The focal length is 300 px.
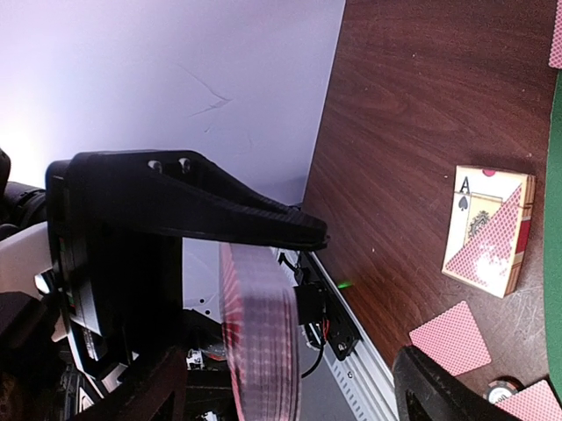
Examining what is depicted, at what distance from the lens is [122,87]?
1.288 ft

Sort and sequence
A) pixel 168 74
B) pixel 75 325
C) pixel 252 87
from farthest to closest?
pixel 252 87
pixel 168 74
pixel 75 325

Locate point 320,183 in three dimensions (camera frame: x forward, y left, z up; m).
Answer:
(0.467, -0.056, 0.039)

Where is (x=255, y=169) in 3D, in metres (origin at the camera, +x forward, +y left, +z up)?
(0.541, 0.054, 0.071)

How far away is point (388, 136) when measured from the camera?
0.316m

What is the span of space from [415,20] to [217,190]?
0.287 metres

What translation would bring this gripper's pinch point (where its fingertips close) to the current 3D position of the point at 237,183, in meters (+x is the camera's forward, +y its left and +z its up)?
(0.031, 0.022, 0.065)

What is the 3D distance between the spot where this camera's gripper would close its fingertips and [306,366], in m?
0.493

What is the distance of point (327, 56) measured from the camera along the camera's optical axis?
1.449 feet

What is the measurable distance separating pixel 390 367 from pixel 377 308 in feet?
0.255

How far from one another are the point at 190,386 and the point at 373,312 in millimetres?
294

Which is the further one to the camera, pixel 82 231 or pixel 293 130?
pixel 293 130

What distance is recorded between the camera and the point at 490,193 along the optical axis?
18.3 centimetres

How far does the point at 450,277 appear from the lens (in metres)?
0.240

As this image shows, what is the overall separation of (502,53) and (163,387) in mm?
292

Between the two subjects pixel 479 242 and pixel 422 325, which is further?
pixel 422 325

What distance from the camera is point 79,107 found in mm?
384

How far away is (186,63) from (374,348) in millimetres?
486

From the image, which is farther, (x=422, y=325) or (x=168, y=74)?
(x=168, y=74)

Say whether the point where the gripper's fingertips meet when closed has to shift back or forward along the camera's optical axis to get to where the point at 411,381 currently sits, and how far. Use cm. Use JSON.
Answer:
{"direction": "back", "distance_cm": 1.8}

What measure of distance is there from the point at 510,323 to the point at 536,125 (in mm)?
152

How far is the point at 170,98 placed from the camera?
0.429m

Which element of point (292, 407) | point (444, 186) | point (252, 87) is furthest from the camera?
point (252, 87)

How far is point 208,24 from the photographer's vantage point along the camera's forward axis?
1.242 ft

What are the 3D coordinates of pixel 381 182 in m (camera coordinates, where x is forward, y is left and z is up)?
(0.333, -0.111, 0.030)

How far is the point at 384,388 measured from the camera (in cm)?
31.6

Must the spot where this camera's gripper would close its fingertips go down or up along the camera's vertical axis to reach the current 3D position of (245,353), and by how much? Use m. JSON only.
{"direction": "up", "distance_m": 0.020}
